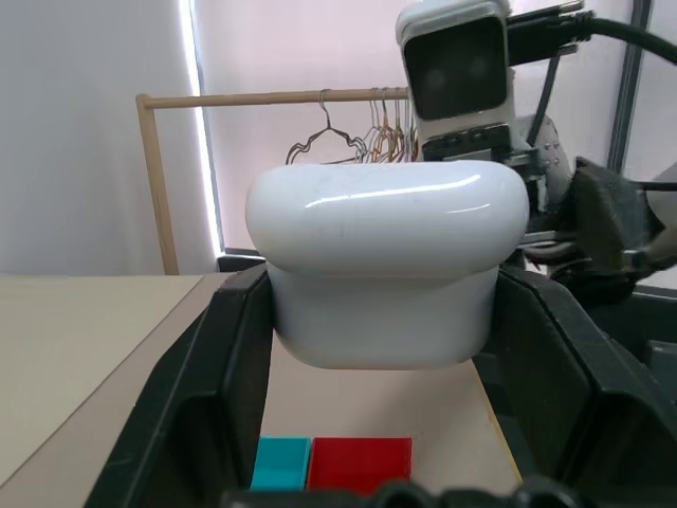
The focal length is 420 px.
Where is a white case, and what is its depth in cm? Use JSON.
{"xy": [387, 260], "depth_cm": 7.9}
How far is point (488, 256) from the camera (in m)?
0.08
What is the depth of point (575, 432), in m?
0.06
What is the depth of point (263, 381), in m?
0.09
